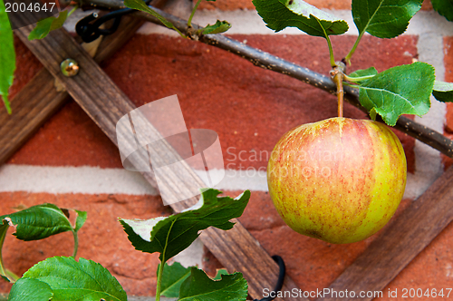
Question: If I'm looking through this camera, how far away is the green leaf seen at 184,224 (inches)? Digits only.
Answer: 8.3

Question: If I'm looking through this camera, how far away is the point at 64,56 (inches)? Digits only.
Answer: 11.9

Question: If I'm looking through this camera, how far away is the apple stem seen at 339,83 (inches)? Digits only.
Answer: 10.2

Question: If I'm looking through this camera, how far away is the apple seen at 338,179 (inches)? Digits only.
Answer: 9.0

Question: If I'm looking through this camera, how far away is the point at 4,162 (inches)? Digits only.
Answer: 12.9

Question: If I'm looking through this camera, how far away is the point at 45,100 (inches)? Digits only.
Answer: 12.3

